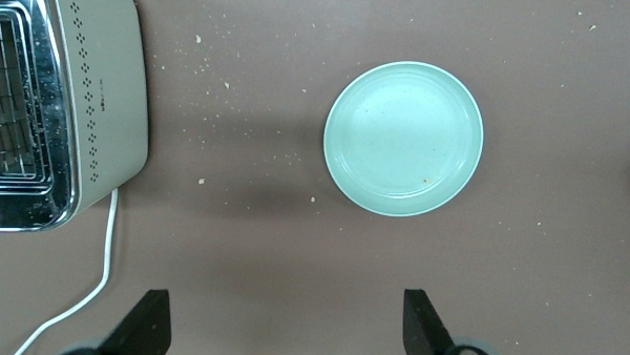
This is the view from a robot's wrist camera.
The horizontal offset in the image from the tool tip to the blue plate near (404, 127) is 127 millimeters right.
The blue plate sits 520 millimeters from the camera.
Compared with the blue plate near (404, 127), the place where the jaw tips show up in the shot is lower.
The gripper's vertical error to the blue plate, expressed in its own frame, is 53 millimeters up.
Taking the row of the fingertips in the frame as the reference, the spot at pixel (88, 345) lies below it.
